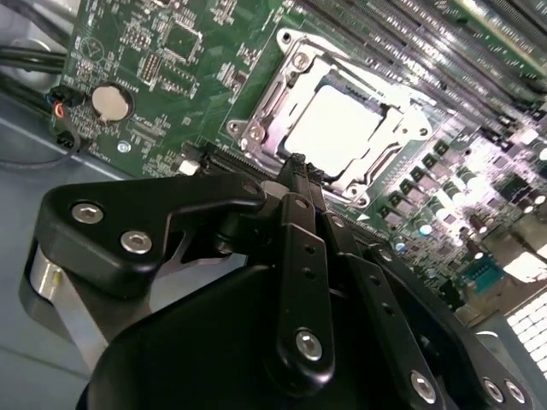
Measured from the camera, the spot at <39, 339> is 0.12 meters away.
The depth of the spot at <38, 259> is 0.07 meters.
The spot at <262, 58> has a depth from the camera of 0.18 meters.
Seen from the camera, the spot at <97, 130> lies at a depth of 0.20 meters.
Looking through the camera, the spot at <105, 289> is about 0.07 meters away.
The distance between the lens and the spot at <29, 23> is 0.19 meters.
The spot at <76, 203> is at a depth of 0.07 meters.
